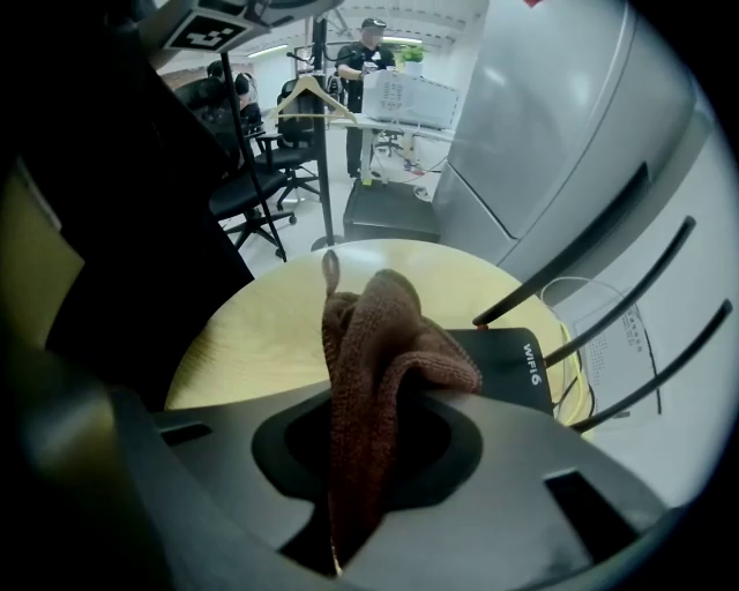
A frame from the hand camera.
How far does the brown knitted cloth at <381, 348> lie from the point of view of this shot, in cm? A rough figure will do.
9 centimeters, roughly.
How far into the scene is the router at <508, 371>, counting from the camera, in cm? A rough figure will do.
12 centimeters.
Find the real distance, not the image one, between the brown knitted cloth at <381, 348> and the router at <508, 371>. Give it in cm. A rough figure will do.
About 13 centimeters apart.
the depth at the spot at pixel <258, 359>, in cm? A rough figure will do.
The camera is 15 centimeters from the spot at pixel <258, 359>.
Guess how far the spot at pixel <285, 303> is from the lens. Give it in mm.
Close to 186 millimeters.
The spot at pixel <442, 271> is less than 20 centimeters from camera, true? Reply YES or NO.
NO.
